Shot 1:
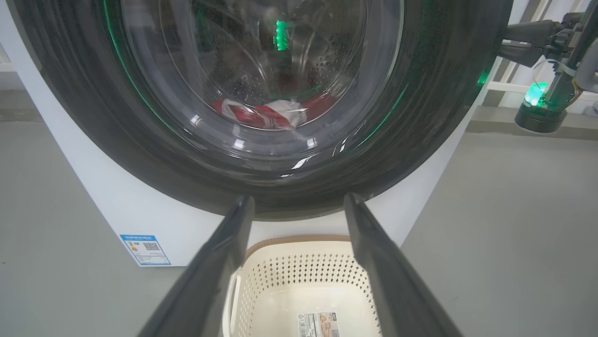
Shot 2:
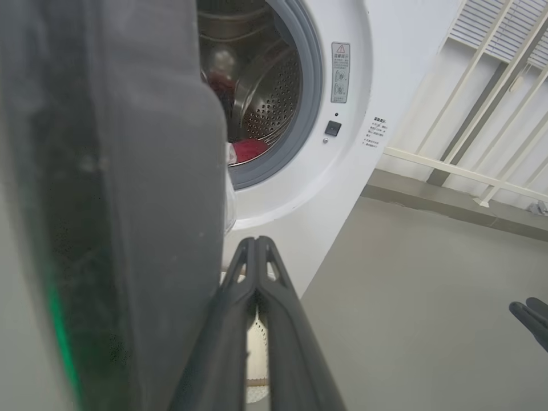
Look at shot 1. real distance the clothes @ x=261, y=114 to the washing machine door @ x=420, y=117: 239 mm
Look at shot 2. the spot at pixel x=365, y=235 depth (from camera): 1164 mm
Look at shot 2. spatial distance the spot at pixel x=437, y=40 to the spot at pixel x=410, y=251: 914 mm
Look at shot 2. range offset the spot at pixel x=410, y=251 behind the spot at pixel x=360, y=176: 632 mm
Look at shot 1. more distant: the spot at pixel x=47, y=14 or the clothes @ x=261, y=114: the clothes @ x=261, y=114
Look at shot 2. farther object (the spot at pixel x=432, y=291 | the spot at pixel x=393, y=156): the spot at pixel x=393, y=156
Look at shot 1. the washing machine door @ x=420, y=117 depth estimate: 285 mm
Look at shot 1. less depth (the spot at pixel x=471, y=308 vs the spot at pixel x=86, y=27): the spot at pixel x=86, y=27
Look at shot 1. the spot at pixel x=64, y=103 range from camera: 256 mm
